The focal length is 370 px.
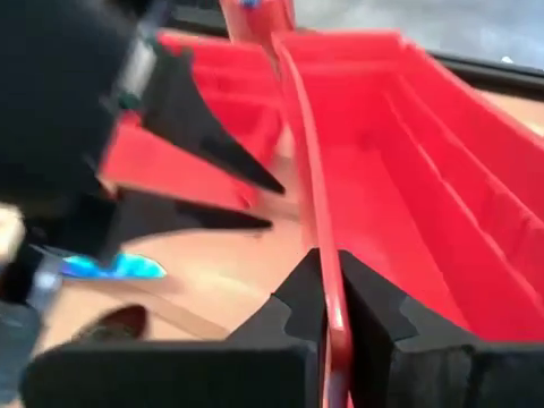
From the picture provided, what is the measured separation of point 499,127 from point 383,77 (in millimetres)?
134

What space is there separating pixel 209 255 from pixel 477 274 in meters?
0.208

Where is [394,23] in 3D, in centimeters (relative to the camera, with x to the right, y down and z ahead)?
(68.1, -100.0, 198.0)

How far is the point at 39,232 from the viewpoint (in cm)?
12.9

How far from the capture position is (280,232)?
1.039 feet

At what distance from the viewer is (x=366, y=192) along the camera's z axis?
27.3 centimetres

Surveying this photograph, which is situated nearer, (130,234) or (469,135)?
(130,234)

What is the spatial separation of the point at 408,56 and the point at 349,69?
44 millimetres

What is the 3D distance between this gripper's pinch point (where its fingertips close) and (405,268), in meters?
0.128

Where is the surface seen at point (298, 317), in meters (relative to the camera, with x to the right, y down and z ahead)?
(0.005, 0.020, 0.065)

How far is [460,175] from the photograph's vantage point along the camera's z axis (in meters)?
0.196

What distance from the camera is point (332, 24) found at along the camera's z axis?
2061 millimetres

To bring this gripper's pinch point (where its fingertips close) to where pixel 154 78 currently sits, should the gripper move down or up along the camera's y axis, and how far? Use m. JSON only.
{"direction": "up", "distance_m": 0.064}

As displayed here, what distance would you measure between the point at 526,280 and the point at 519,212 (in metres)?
0.029

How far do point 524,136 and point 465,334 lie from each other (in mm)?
130

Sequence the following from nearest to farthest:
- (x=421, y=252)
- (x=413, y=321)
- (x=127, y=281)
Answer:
(x=413, y=321), (x=421, y=252), (x=127, y=281)

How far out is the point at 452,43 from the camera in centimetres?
182.8

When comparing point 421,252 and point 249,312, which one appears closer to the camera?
point 421,252

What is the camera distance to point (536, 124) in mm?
327

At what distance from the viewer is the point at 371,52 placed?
0.272 meters

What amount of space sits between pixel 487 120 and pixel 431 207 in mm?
68

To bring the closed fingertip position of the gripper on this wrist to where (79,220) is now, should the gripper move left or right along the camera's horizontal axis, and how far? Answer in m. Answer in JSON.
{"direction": "left", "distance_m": 0.084}

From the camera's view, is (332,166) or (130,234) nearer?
(130,234)

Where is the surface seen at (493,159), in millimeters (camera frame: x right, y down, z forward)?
(107, -22, 169)

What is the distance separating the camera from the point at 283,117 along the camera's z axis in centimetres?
32.8

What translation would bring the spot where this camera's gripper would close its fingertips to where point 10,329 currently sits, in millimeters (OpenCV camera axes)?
(-99, 21, 11)

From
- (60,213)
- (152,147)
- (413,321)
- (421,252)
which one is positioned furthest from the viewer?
(152,147)
